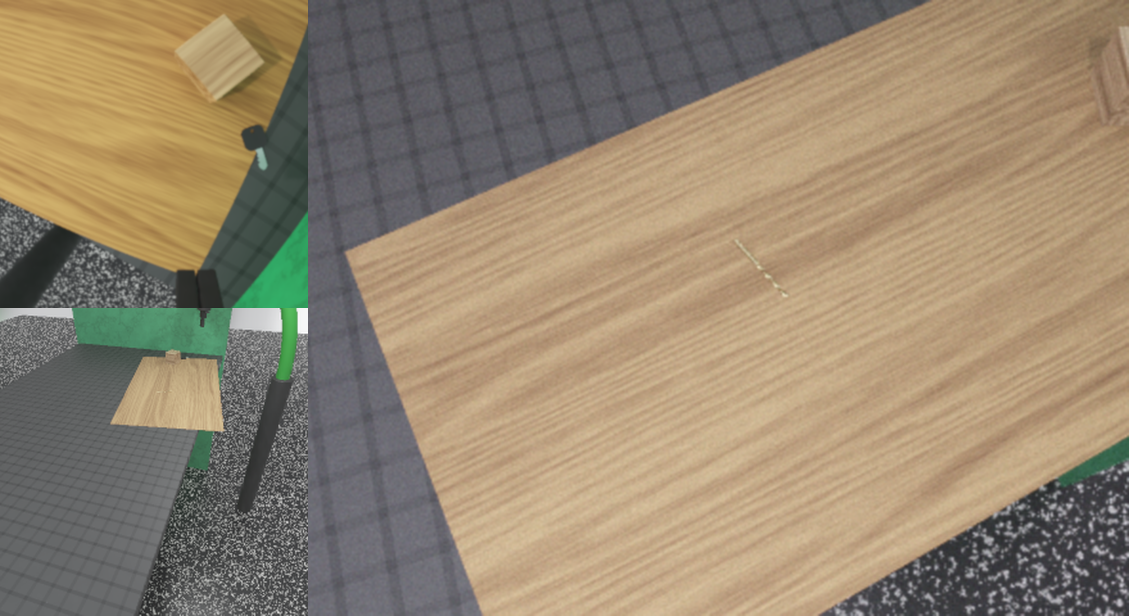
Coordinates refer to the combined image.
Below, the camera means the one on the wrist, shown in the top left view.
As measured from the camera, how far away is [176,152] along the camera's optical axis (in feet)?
0.96

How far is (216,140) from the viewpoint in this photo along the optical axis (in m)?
0.29

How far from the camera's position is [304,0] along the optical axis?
258 mm

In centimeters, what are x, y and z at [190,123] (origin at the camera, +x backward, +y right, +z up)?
(-28.8, 3.6, 3.1)

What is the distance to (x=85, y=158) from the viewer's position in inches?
11.87

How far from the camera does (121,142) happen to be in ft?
0.97

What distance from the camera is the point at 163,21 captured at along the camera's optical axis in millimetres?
275

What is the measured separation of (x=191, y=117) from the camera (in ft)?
0.94

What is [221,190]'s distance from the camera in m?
0.29

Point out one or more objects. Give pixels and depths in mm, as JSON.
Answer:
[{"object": "cube", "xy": [218, 59], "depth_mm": 225}, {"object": "key", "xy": [255, 142], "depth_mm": 282}]
